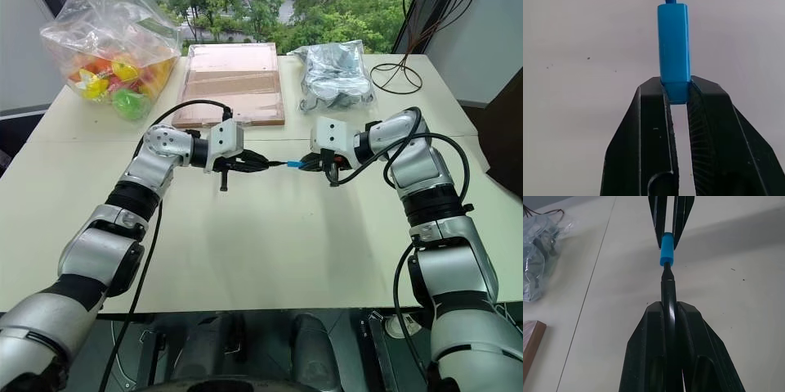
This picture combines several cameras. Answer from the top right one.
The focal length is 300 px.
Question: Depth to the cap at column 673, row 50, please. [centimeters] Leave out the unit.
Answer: 10.0

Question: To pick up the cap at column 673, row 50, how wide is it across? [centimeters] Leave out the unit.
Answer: 1.0

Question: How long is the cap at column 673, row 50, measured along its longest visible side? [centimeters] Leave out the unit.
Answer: 3.5

